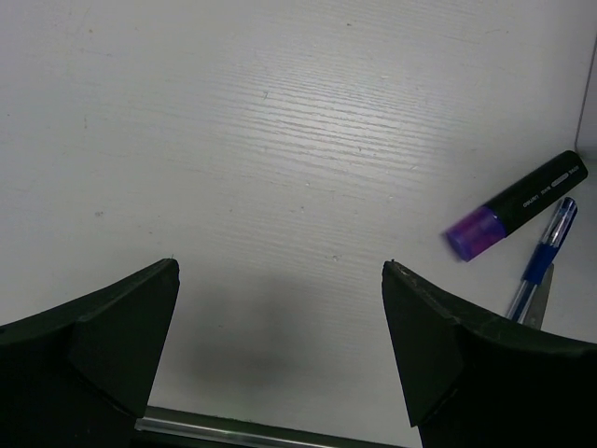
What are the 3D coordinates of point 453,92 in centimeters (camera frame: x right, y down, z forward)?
(11.3, -9.4, 25.4)

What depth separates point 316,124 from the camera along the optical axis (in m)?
0.254

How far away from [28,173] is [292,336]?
21.8 cm

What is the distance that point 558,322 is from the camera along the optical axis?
0.880 ft

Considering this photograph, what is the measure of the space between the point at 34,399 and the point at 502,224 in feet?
0.868

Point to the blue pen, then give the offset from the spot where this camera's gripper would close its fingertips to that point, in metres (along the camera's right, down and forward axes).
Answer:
(543, 260), offset (0.184, 0.007, 0.108)

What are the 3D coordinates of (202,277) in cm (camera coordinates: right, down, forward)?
(-6.3, 3.6, 26.1)

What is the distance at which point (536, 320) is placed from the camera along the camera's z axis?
266 millimetres

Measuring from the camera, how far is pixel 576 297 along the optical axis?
26.7cm

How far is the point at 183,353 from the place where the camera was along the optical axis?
10.43 inches

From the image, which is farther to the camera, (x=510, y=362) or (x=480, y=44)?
(x=480, y=44)

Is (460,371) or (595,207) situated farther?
(595,207)

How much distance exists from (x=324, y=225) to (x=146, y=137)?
0.451ft

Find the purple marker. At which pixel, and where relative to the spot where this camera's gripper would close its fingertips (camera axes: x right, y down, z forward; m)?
(515,206), offset (0.157, -0.031, 0.097)

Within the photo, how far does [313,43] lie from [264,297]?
0.180 m

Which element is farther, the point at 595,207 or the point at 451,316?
the point at 595,207

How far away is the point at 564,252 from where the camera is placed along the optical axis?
0.264 m

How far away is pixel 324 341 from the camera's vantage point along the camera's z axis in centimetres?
26.6

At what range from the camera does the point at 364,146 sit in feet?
0.839
